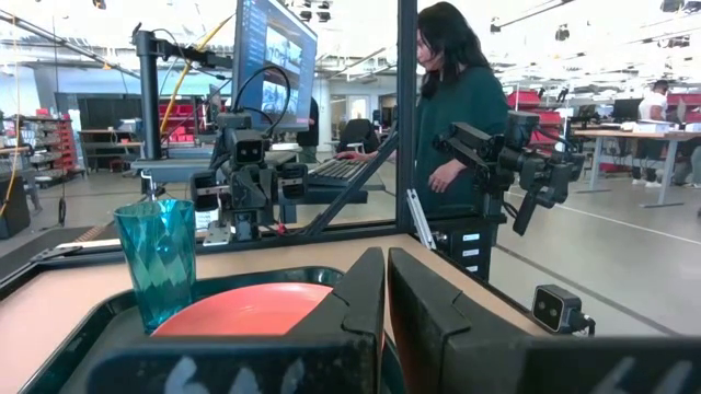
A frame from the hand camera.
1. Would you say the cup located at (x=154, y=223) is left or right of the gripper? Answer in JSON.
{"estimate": "left"}
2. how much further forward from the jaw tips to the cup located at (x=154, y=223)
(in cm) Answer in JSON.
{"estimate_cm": 29.4}
